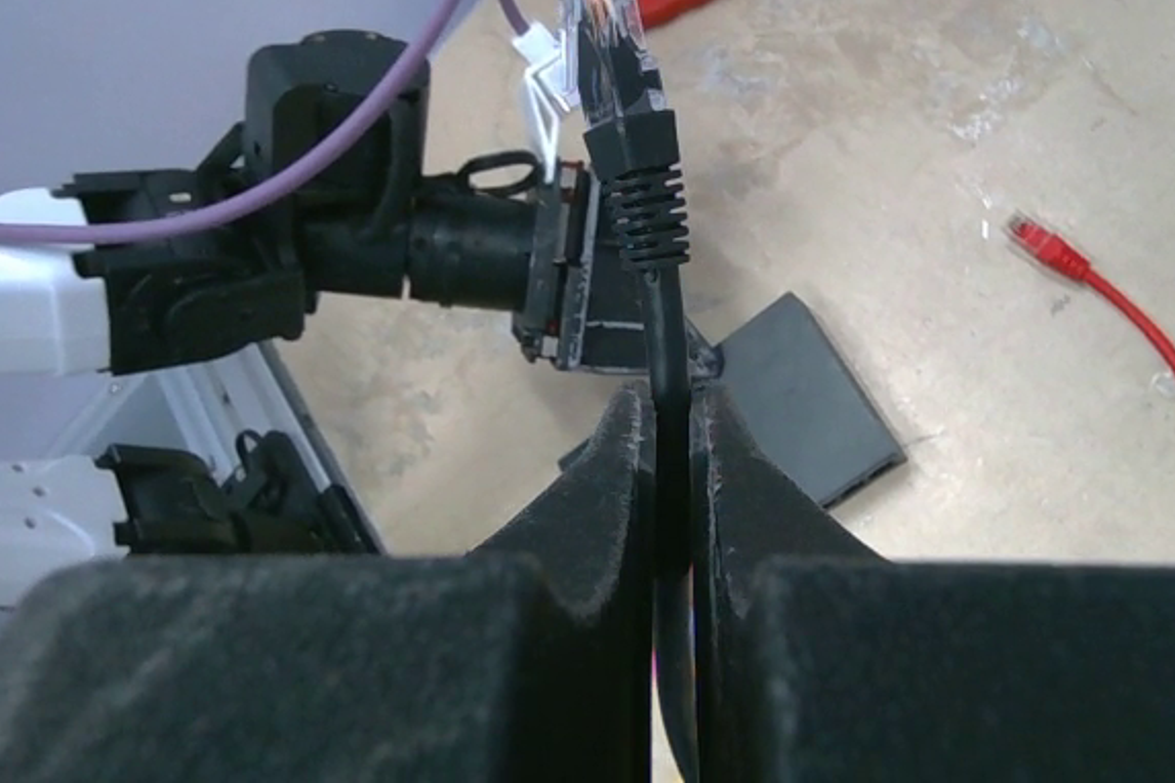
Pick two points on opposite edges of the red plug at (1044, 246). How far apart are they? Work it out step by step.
Physical span ≈ 4.5 cm
Edges: (1007, 224), (1090, 273)
Span in pixels = sqrt((1090 - 1007)^2 + (273 - 224)^2) = 96 px
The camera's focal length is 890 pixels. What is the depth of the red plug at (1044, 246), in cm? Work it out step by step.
Depth = focal length * physical span / span in pixels = 890 * 4.5 / 96 = 41.7 cm
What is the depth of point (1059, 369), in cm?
40.8
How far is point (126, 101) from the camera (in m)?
0.62
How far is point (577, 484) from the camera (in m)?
0.10
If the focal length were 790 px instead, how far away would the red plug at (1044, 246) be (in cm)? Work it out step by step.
Depth = focal length * physical span / span in pixels = 790 * 4.5 / 96 = 37.0 cm
